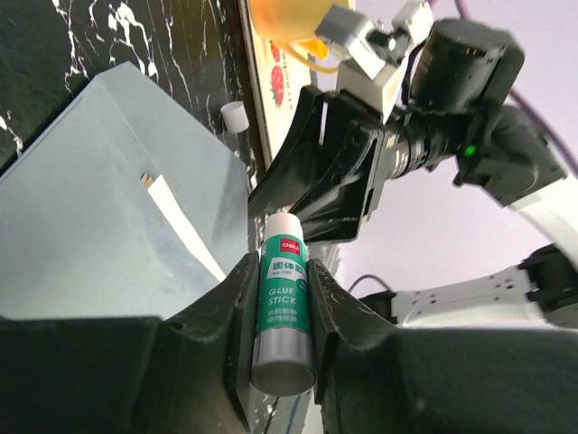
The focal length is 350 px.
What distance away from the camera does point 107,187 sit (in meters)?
0.177

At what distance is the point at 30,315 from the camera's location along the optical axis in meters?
0.137

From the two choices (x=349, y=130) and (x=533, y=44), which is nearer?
(x=349, y=130)

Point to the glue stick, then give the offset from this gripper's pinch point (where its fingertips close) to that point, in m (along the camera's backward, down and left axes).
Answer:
(284, 334), offset (0.048, 0.014, 0.000)

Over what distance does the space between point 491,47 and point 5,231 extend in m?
0.299

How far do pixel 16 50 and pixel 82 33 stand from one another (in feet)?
0.126

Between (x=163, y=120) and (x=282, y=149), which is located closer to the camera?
(x=163, y=120)

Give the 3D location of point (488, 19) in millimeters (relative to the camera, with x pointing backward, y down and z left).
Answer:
(-670, -386, -381)

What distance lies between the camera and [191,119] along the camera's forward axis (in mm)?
258

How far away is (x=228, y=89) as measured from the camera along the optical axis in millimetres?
322

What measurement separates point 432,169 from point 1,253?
0.314 metres

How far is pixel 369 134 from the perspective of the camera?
0.230 meters

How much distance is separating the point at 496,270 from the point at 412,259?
7.30 inches

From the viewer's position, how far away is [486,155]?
0.950 feet

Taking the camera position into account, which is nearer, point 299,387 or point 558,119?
point 299,387

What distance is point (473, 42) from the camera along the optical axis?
0.243 metres

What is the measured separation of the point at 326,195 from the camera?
25.8cm

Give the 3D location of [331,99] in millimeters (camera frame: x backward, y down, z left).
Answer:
(-270, -92, -32)
